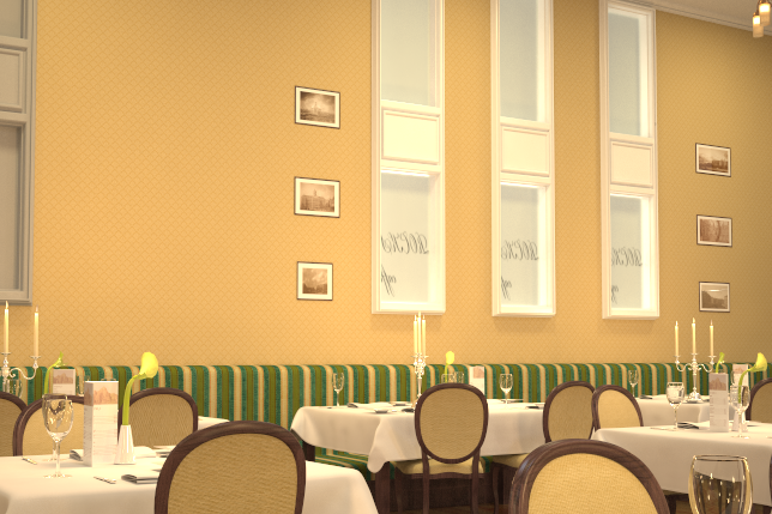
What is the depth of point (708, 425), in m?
5.269
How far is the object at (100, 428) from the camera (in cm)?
355.7
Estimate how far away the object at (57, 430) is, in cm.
320.7
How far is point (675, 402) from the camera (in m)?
5.154
